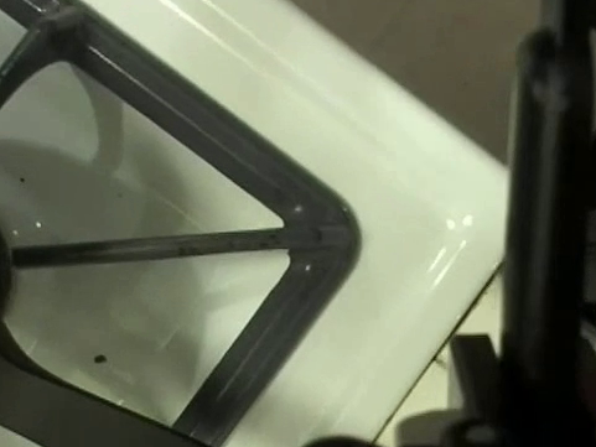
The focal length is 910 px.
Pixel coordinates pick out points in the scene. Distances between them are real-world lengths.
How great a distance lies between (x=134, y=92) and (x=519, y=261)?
0.226m

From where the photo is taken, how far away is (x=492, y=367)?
14.8 cm

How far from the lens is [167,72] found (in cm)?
34.3

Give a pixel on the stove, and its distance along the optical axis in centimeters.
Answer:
[414, 150], 34.7 centimeters

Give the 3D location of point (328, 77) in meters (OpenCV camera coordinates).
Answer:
(0.012, -0.055, 0.347)

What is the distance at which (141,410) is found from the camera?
0.364 meters

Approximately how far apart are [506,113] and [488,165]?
102.5cm

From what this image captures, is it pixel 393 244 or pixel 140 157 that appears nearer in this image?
pixel 393 244

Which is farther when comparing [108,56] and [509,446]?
[108,56]

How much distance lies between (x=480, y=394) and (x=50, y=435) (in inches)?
6.41

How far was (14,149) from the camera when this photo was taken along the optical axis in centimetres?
36.9

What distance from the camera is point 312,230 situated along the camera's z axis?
320mm

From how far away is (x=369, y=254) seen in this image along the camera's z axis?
13.55 inches

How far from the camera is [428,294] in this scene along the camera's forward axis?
0.343 metres

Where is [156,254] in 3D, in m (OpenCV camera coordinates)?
(-0.048, 0.011, 0.315)

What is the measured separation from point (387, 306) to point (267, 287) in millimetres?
47

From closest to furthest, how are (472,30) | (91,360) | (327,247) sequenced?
(327,247) < (91,360) < (472,30)

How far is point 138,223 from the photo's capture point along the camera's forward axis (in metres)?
0.369
